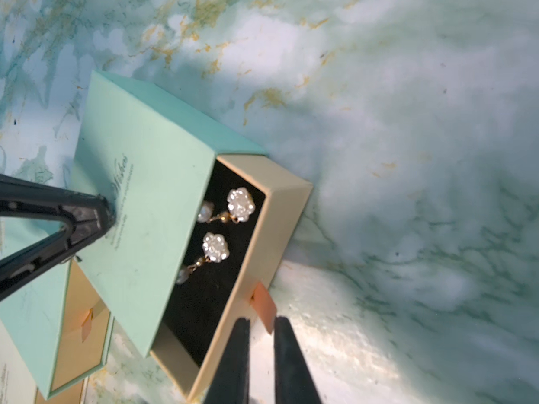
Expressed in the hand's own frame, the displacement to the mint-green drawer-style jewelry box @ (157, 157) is 0.039 m left, 0.040 m up and 0.043 m forward.
